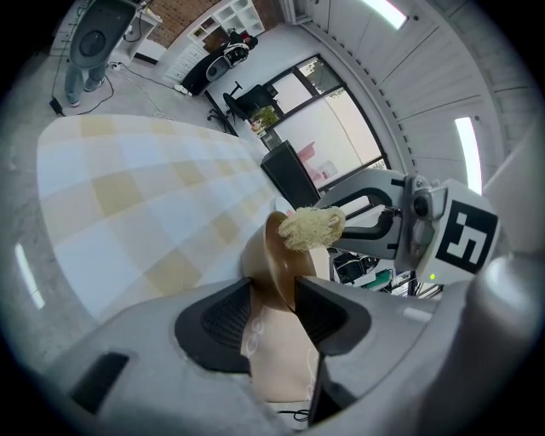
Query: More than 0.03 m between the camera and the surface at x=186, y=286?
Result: Yes.
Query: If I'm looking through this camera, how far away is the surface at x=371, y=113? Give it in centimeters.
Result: The depth is 177.4 cm.
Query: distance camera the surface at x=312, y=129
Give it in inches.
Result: 91.1 in from the camera.
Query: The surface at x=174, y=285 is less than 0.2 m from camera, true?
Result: Yes.
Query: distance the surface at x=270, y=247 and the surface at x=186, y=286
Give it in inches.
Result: Close to 4.2 in.
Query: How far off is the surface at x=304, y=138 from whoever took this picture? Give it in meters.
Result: 2.419 m, roughly.
